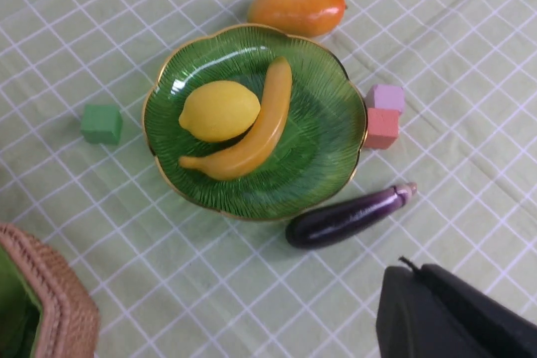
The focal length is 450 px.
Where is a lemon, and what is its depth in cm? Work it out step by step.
Pixel: (221, 110)
Endpoints: (199, 139), (239, 83)
Size in pixels = sqrt((239 - 199)^2 + (139 - 83)^2) = 69 px
Actual size: about 7.6 cm
Distance from the camera = focal length * actual size / size in pixels = 450 * 7.6 / 69 = 49.6 cm
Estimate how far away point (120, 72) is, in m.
0.583
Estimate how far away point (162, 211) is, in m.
0.514
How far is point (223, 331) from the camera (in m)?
0.472
